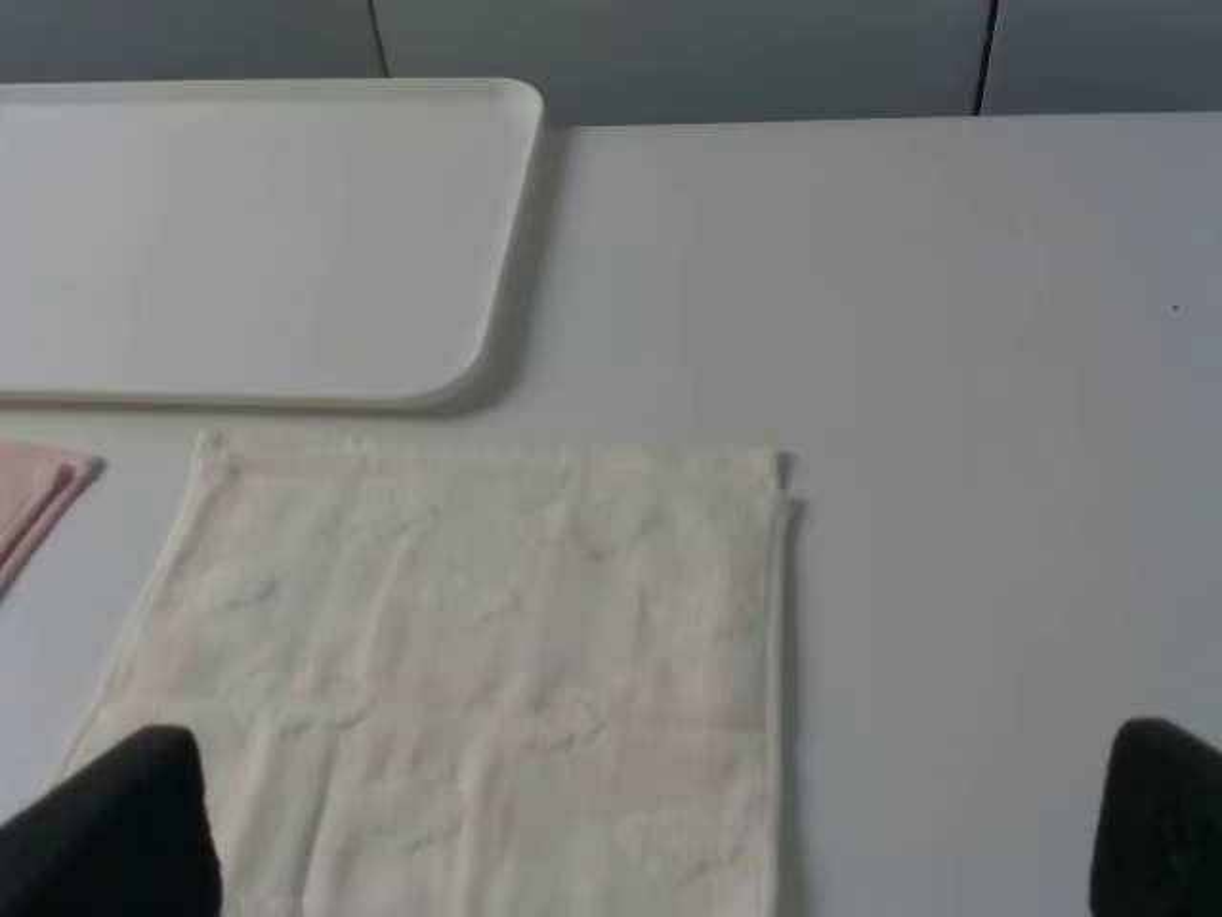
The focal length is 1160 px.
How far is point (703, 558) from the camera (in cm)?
44.1
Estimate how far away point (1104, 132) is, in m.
0.595
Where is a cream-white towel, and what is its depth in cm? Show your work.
Position in the image: (480, 652)
Opposite edges: (110, 672), (780, 690)
Size in pixels = √((780 - 110)² + (690 - 672)²) = 670 px
Actual size ≈ 24.3 cm
Depth = focal length · actual size / size in pixels = 1160 · 24.3 / 670 = 42.1 cm
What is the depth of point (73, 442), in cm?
50.1
